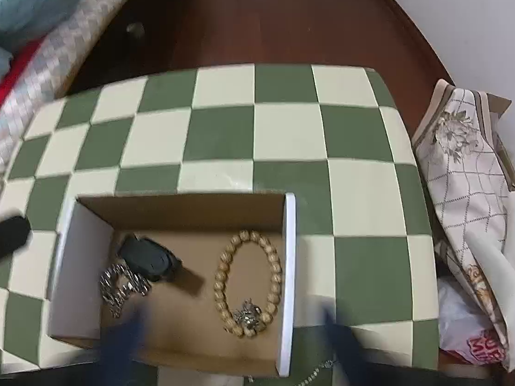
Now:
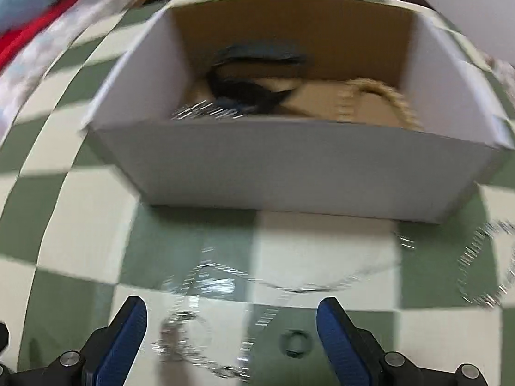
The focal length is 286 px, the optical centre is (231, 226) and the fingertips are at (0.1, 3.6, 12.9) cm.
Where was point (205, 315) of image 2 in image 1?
out of view
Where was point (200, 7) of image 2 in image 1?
[104, 199]
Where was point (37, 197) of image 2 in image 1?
[27, 316]
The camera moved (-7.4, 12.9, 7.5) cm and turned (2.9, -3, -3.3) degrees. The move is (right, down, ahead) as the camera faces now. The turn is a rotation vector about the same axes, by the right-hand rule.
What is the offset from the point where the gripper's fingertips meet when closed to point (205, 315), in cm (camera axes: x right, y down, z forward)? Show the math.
In image 1: out of view, so can't triangulate
Estimated depth ≈ 13.6 cm
Right of the camera ≈ -1.3 cm
Down from the camera ≈ 4.4 cm
From the fingertips = (right, down, depth) − fingertips = (-1.3, 4.4, 13.6) − (0.1, 3.6, 12.9) = (-1.4, 0.8, 0.7) cm
Would the fingertips close on that exact spot? yes
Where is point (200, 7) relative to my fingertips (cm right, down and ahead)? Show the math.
In image 1: (104, 199)
Lens distortion: too large to triangulate
Estimated depth ≈ 15.2 cm
Right of the camera ≈ -2.2 cm
Down from the camera ≈ -15.1 cm
From the fingertips = (right, down, depth) − fingertips = (-2.2, -15.1, 15.2) − (0.1, 3.6, 12.9) = (-2.3, -18.7, 2.3) cm
Would the fingertips close on that exact spot? no
